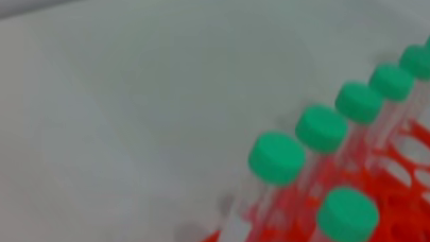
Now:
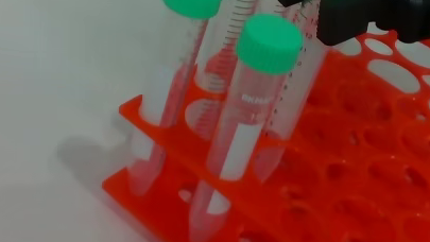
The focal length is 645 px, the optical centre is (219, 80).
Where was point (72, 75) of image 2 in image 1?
[139, 189]
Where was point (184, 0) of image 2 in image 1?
[269, 168]
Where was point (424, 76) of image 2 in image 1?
out of view
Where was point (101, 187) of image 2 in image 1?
out of view
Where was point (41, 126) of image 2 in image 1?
out of view
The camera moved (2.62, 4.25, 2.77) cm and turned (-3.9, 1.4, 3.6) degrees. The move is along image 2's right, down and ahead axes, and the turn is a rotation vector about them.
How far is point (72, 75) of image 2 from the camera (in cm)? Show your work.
Same point in image 1: (139, 189)
Lens distortion: small
With the camera's turn undone = (139, 189) rotated by (3.9, -1.4, -3.6) degrees = (129, 150)
Shift in y = 150 - 75 = 75 px
Pixels from centre = 150 - 80 = 70 px
Depth = (focal length * move down - pixels from centre * move ahead) / shift = (645 * 4.25 - 70 * 2.77) / 75 = (2741.25 - 193.9) / 75 = 2547.35 / 75 = 34.0 cm
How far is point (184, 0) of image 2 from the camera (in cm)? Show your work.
Same point in image 1: (269, 168)
Lens distortion: small
With the camera's turn undone = (269, 168) rotated by (3.9, -1.4, -3.6) degrees = (257, 121)
Shift in y = 121 - 0 = 121 px
Pixels from centre = 121 - 80 = 41 px
Depth = (focal length * move down - pixels from centre * move ahead) / shift = (645 * 4.25 - 41 * 2.77) / 121 = (2741.25 - 113.57) / 121 = 2627.68 / 121 = 21.7 cm
